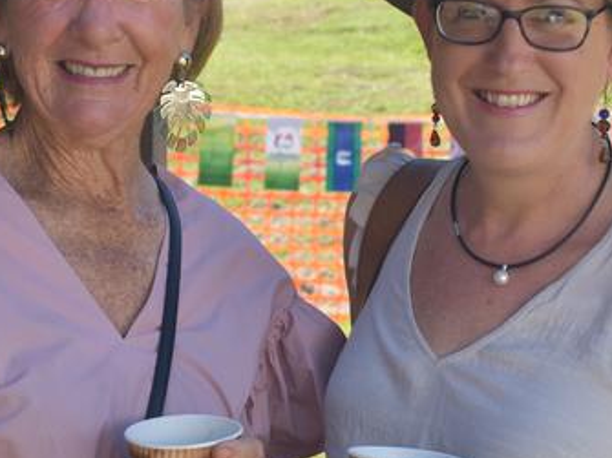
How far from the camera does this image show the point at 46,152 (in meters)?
2.03

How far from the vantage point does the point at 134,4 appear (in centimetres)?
195

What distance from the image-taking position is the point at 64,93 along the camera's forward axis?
195 centimetres

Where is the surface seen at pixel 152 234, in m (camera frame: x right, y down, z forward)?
(-0.22, 0.01, 2.11)

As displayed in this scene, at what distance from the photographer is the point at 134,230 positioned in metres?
2.09

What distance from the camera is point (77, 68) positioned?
1947mm

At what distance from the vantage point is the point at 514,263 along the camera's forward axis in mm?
2065

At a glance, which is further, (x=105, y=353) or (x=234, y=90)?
(x=234, y=90)

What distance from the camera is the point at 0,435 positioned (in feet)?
5.98

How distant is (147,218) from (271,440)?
388 millimetres

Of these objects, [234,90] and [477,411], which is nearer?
[477,411]

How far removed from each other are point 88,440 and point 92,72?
1.58ft

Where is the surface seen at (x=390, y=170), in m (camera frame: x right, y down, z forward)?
(0.13, -0.09, 2.37)

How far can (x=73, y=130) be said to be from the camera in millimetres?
1970

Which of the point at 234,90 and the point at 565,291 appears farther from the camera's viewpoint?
the point at 234,90

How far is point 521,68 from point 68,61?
1.95ft

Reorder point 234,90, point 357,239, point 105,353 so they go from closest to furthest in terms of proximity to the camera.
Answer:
point 105,353
point 357,239
point 234,90

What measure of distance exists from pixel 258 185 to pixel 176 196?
29.9 feet

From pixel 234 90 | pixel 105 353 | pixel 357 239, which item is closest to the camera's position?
pixel 105 353

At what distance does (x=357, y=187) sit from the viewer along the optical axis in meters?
2.36

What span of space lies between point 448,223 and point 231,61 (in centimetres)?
1699

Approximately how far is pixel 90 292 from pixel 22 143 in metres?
0.24

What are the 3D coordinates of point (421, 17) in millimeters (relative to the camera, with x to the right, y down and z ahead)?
(170, -313, 2202)
